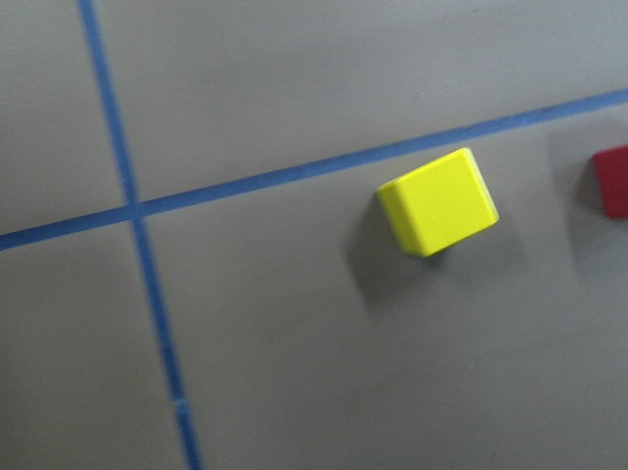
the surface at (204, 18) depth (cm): 31
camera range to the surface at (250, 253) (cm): 31
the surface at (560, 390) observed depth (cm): 33
